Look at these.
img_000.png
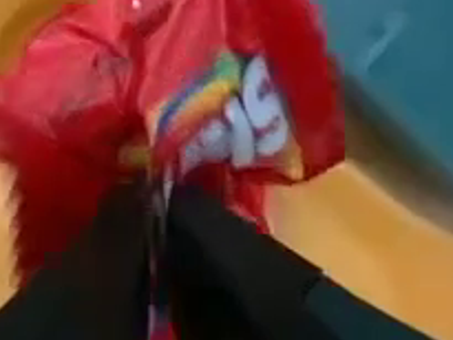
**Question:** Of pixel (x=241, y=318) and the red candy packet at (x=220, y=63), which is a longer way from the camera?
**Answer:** The red candy packet at (x=220, y=63), I'd say.

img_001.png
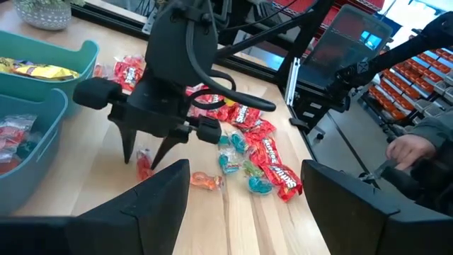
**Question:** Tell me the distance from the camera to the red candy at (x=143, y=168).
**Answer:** 330 millimeters or so.

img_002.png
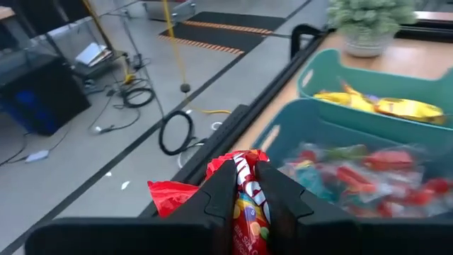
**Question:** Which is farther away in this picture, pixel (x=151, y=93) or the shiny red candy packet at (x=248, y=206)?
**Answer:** Pixel (x=151, y=93) is more distant.

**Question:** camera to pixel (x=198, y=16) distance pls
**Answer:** Close to 3403 millimeters.

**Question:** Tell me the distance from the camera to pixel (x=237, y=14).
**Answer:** It's about 3200 millimeters away.

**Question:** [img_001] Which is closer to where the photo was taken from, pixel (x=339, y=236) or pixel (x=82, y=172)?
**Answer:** Pixel (x=339, y=236), it seems.

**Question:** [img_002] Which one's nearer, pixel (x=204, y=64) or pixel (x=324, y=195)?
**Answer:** The closer one is pixel (x=324, y=195).

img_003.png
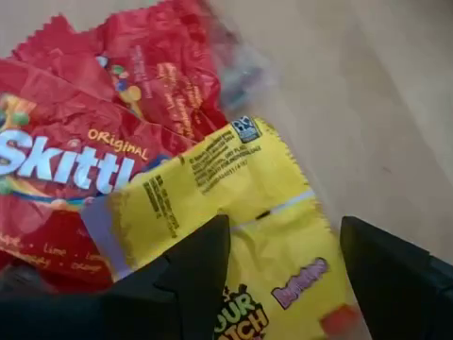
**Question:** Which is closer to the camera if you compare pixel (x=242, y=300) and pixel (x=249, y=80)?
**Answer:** Pixel (x=242, y=300), I think.

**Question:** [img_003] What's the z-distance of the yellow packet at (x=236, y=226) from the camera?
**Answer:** About 97 millimeters.

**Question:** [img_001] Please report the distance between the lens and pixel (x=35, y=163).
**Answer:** 220 millimeters.

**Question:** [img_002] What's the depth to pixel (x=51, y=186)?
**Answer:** It's about 1475 millimeters away.

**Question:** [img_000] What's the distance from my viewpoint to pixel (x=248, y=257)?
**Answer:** 82 millimeters from the camera.

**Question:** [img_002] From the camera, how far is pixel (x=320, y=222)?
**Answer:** Pixel (x=320, y=222) sits about 47 millimeters away.

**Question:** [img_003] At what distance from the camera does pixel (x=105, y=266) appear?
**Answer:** 94 millimeters.

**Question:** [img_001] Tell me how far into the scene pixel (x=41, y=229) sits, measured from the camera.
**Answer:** It's roughly 34 millimeters from the lens.

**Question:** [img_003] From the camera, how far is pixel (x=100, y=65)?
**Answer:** The depth is 110 millimeters.

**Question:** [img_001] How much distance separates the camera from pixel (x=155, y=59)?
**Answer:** Close to 198 millimeters.

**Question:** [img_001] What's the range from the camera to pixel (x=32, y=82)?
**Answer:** That's 268 millimeters.

